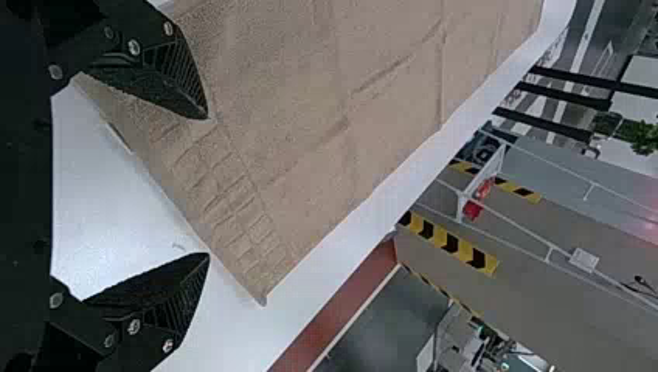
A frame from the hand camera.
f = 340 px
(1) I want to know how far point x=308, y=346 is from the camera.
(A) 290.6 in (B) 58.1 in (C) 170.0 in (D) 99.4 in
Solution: D
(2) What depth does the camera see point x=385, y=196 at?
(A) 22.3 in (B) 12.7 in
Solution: A
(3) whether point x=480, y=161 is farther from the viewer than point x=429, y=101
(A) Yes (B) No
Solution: A
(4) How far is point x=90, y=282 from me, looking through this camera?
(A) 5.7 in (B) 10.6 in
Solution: B
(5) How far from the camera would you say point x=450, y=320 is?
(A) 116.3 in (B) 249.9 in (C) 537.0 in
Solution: B
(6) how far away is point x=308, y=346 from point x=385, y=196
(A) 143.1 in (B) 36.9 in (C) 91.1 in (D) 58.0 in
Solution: C
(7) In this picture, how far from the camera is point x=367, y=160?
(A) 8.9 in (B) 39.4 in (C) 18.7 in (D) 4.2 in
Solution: C
